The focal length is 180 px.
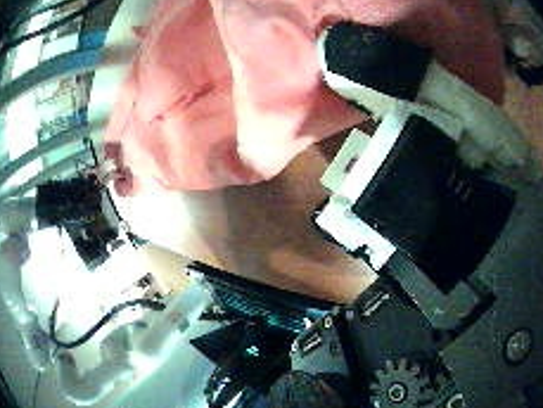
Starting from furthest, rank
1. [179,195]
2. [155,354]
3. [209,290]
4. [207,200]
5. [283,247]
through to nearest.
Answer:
[209,290]
[155,354]
[179,195]
[207,200]
[283,247]

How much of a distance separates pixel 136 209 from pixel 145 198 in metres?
0.158

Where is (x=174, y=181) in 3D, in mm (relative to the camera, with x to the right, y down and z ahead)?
(-126, -30, 215)

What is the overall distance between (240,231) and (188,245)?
0.587ft

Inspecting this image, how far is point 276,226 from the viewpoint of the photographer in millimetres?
182

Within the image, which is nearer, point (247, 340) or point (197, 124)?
point (197, 124)

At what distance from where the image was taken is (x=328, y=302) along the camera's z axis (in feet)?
0.970

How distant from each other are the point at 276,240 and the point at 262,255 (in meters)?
0.038

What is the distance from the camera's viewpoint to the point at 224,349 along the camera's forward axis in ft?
1.454

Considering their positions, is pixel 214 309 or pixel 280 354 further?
pixel 214 309

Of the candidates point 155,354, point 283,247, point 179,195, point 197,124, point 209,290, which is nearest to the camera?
point 197,124

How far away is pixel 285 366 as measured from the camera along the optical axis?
362 mm

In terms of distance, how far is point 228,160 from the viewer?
15.5cm

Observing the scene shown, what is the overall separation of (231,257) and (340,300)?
0.164 meters

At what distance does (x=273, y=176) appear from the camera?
15.8cm

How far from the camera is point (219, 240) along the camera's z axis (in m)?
0.258

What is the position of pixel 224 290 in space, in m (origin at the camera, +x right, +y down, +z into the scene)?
(-0.140, 0.250, 0.478)

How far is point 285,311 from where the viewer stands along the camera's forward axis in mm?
355

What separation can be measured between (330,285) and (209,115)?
20.8cm

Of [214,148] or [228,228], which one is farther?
[228,228]

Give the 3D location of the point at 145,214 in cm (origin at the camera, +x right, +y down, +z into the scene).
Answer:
(-33.8, 2.6, 42.2)

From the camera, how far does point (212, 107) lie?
140 millimetres

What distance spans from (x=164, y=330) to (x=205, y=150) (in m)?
0.531
